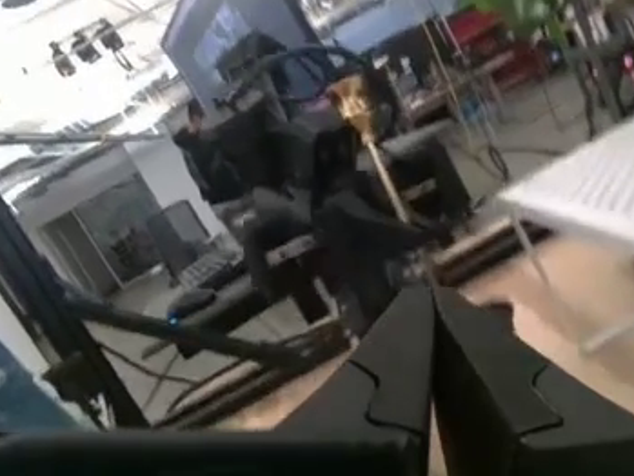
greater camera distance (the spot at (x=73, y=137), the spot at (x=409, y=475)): The spot at (x=73, y=137)
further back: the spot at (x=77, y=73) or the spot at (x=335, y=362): The spot at (x=77, y=73)
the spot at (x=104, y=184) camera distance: 4.78 meters
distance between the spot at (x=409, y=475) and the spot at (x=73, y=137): 5.12 meters
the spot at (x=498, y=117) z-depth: 4.84 meters
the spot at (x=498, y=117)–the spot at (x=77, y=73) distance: 3.38 meters
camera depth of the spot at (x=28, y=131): 4.68 meters
